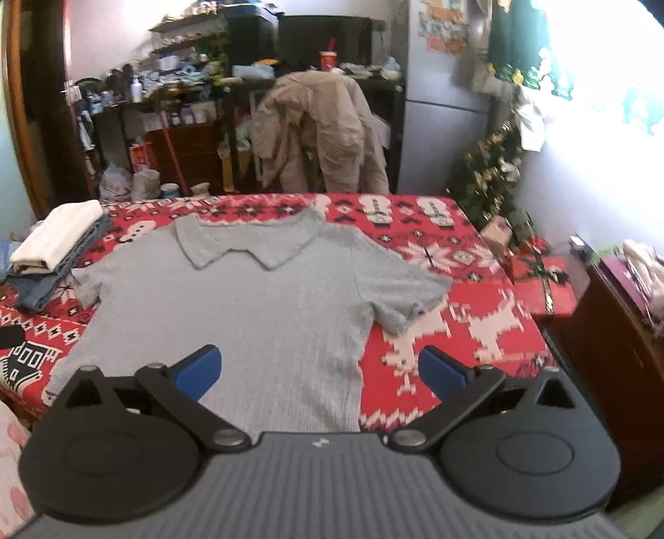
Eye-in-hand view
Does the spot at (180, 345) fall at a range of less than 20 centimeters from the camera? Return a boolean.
false
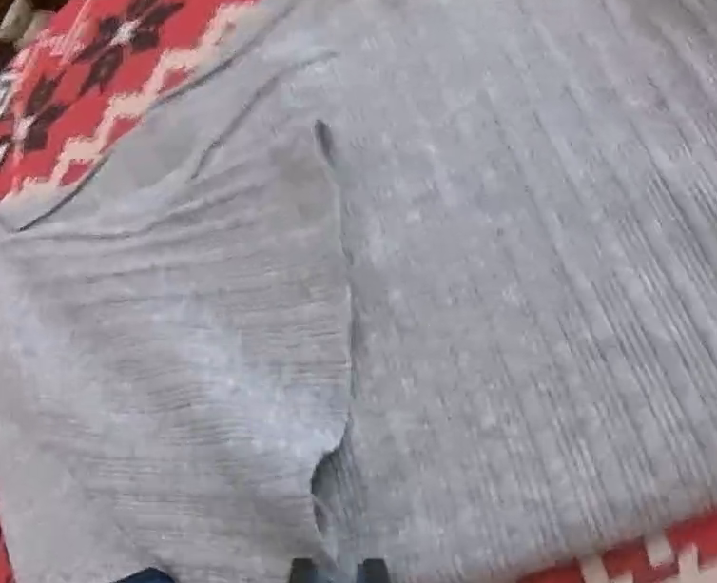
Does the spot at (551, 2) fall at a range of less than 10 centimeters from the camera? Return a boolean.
false
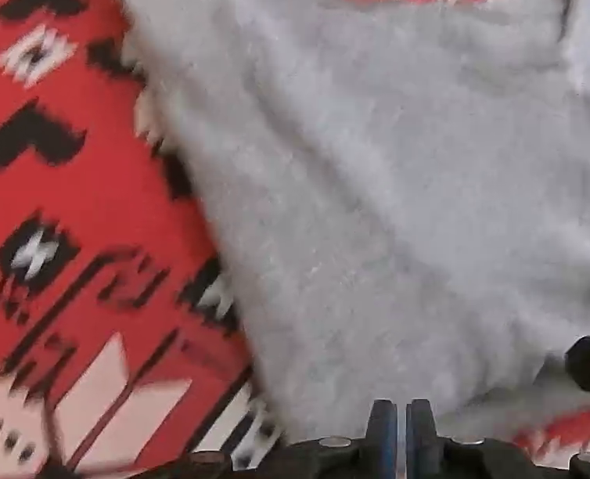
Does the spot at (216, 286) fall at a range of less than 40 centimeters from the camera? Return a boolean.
true
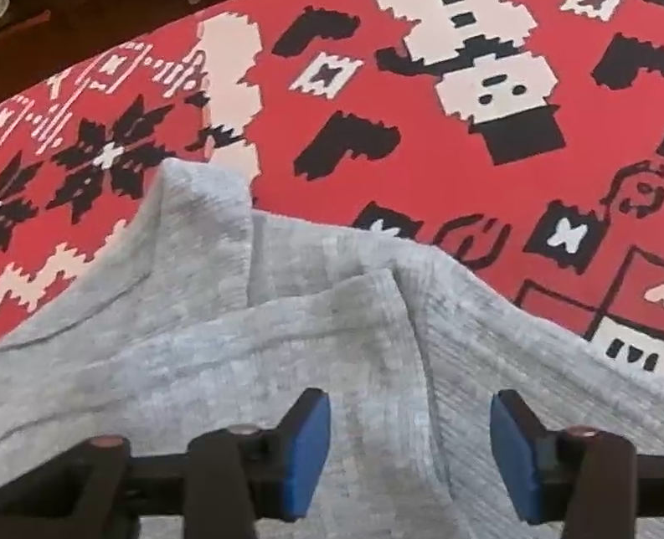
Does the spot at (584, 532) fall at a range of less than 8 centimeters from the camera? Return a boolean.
true
